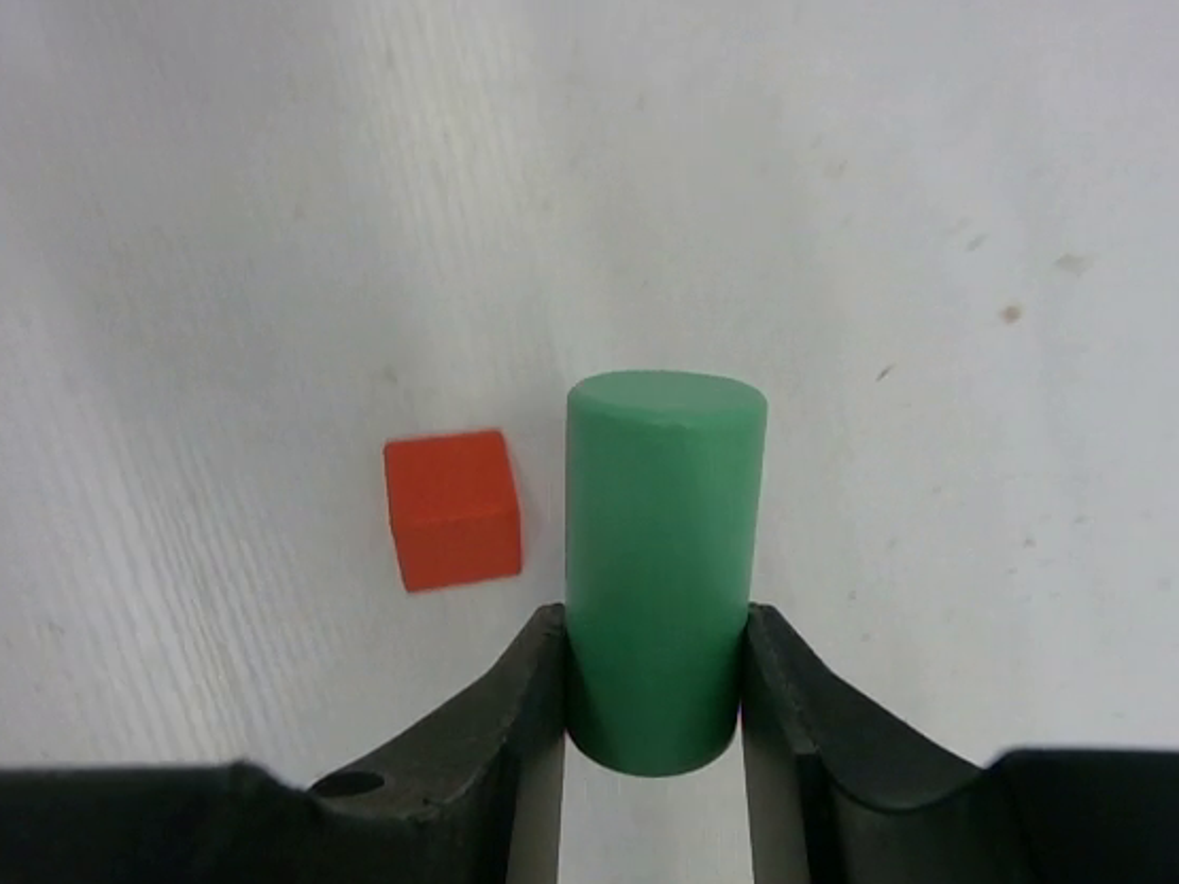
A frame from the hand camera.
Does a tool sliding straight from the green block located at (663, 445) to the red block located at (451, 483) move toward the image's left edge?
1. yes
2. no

1. yes

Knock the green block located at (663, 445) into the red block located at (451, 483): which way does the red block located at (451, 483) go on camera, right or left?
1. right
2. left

2. left

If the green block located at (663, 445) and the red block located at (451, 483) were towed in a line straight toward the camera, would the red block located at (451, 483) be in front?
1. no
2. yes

1. no

